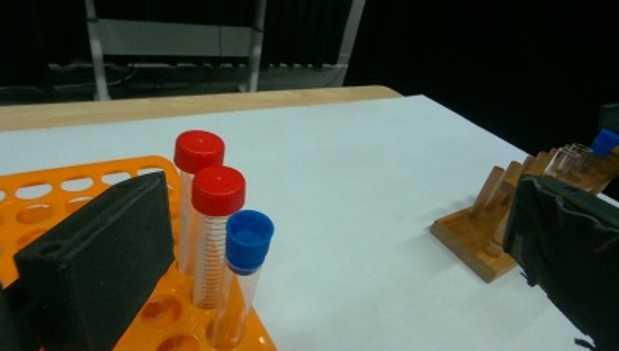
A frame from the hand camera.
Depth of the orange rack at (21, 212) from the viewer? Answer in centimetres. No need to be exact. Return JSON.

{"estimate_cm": 19}

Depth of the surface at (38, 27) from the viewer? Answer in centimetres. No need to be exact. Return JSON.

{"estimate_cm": 125}

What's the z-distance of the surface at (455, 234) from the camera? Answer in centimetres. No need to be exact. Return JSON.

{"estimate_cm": 31}

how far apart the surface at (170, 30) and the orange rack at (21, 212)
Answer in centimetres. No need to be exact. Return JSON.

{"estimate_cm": 162}

